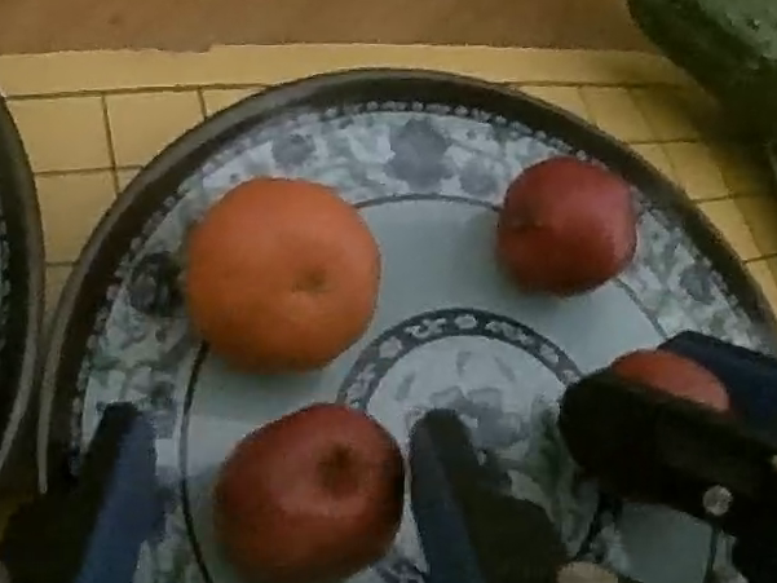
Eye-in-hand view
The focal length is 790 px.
> So that the arms' paths don't cross, which object should the left-hand arm in the image handle, the cucumber or the orange at pixel [282, 261]?
The orange.
> For the cucumber to have a smaller x coordinate than the red fruit at pixel [569, 215], which way must the x-axis increase across the image: right or left?
Left.
> If the orange at pixel [282, 261] were turned to face the red fruit at pixel [569, 215], would it be facing to the right or left in the photo?
Right.
> Which of the cucumber or the orange at pixel [282, 261] sits with a smaller gap to the image's lower border?
The orange.
